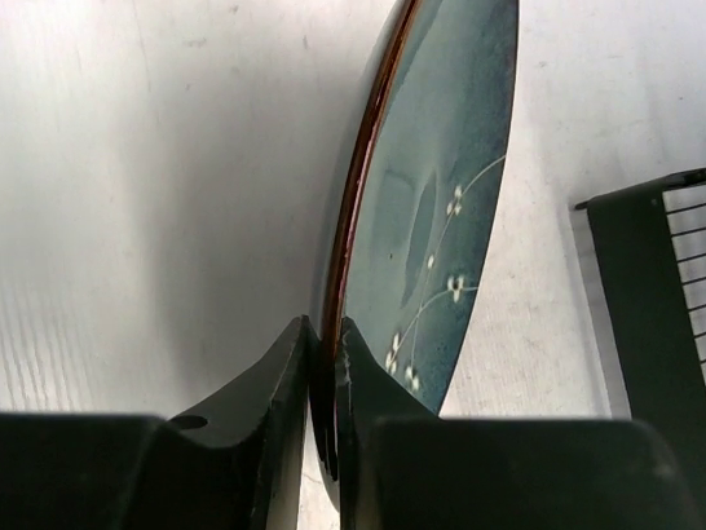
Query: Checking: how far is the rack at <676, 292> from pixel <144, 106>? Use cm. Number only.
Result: 29.5
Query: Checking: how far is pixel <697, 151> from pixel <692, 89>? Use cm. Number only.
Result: 5.1
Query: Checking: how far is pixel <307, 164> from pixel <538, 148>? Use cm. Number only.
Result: 16.3
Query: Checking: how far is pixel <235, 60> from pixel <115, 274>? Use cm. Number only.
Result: 12.7
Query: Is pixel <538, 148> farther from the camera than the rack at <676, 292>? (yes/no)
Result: Yes.
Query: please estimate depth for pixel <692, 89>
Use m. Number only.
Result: 0.406
